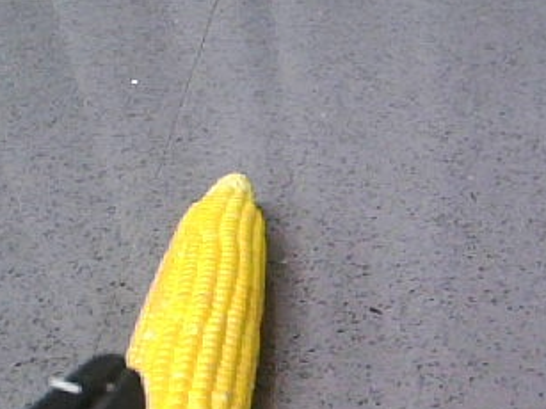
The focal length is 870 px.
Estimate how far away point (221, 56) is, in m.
0.610
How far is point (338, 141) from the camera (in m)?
0.518
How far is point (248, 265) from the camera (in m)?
0.377
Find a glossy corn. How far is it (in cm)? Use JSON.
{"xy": [196, 342], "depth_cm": 32.9}
